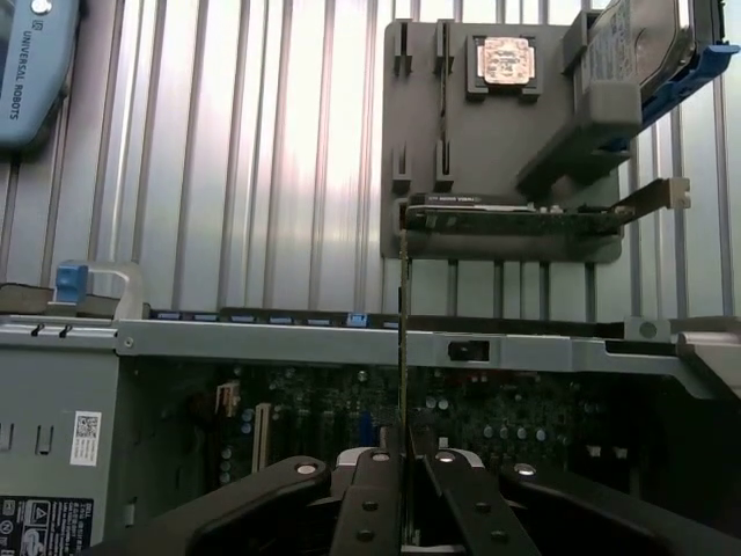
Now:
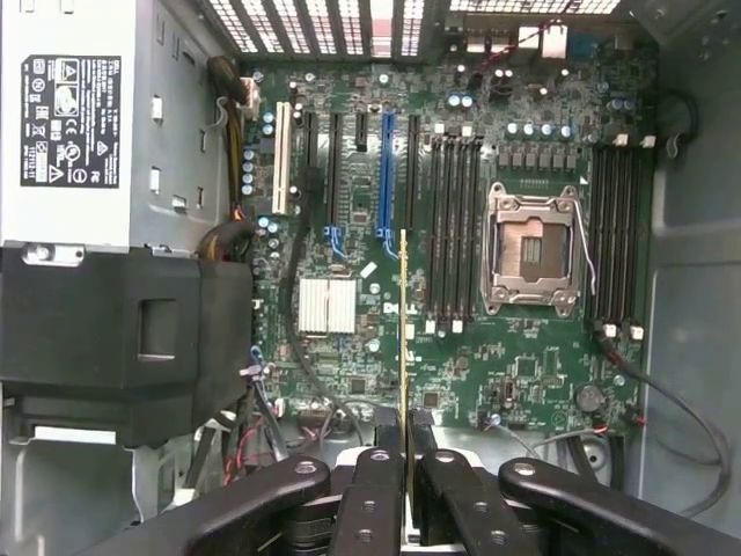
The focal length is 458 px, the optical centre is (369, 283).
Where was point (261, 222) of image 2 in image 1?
hidden
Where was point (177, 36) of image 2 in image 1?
[155, 414]
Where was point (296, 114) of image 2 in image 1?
[275, 416]
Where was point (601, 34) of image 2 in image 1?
hidden
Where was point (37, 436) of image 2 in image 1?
out of view
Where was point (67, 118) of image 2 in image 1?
out of view
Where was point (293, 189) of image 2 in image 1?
hidden
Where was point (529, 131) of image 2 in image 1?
[505, 435]
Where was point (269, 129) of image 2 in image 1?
[247, 428]
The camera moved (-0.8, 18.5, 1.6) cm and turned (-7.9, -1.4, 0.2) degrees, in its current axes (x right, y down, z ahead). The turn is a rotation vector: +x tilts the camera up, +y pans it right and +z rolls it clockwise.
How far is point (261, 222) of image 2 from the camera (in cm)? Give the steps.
In image 1: hidden, so can't triangulate
Estimated depth: about 35.8 cm
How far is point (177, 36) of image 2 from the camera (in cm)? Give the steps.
In image 1: (155, 414)
Lens distortion: small
Without the rotation = (155, 414) rotated by (7.9, 1.4, -0.2) degrees = (175, 348)
Disparity in y = 348 - 36 = 312 px
Pixels from centre = 348 - 283 = 65 px
Depth = (focal length * move down - pixels from centre * move ahead) / disparity = (458 * 18.5 - 65 * 1.6) / 312 = (8473 - 104) / 312 = 8369 / 312 = 26.8 cm
